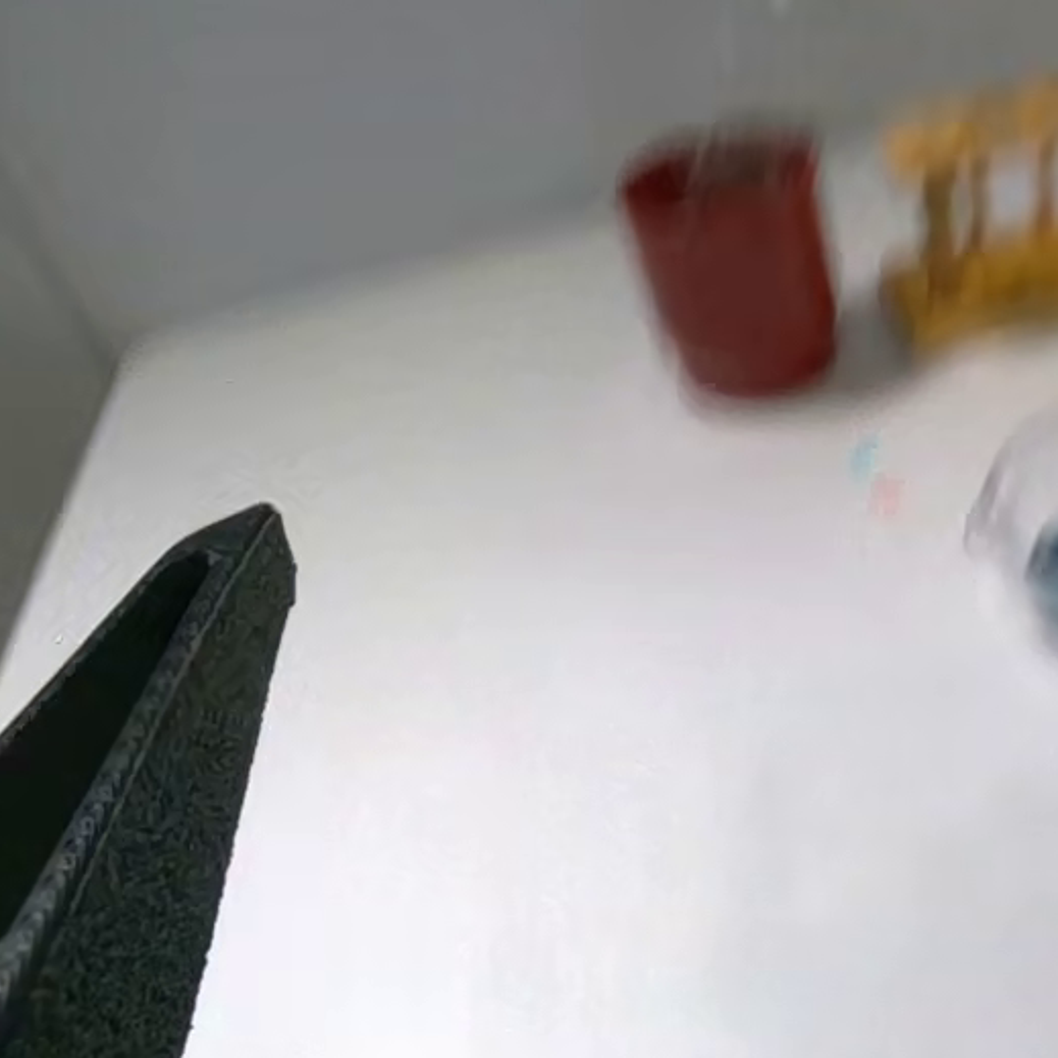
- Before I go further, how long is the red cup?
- Looks like 0.107 metres.
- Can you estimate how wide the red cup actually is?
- About 0.070 metres, judging by the image.
